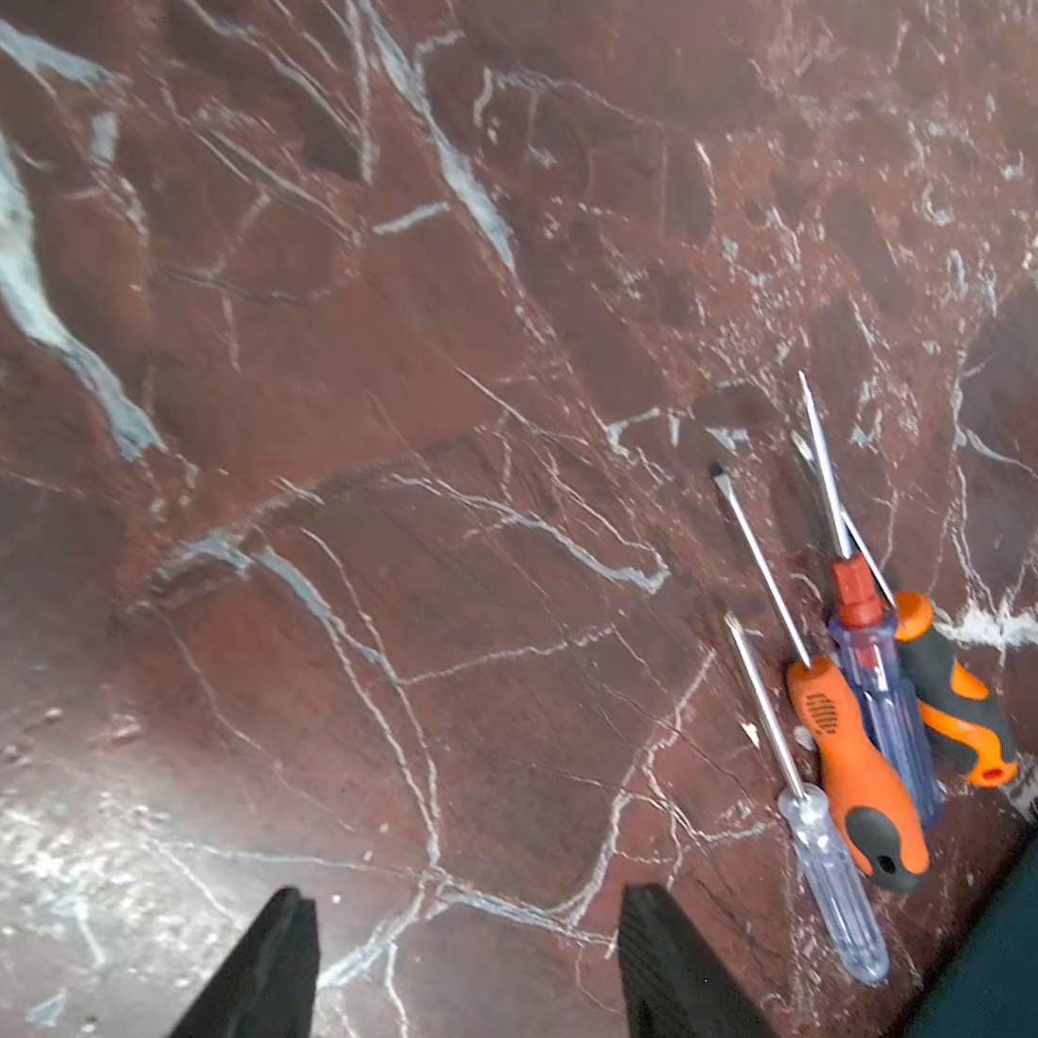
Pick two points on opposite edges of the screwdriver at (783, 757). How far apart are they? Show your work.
Real span ≈ 14.1 cm
Endpoints: (726, 614), (875, 983)
Span in the image = √((875 - 726)² + (983 - 614)²) = 398 px
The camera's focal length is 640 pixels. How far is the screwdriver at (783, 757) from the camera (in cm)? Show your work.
Distance = focal length · real span / span in the image = 640 · 14.1 / 398 = 22.7 cm
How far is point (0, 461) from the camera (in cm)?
13.4
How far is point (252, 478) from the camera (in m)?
0.153
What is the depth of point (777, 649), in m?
0.221
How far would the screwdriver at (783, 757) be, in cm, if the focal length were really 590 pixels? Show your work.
Distance = focal length · real span / span in the image = 590 · 14.1 / 398 = 20.9 cm
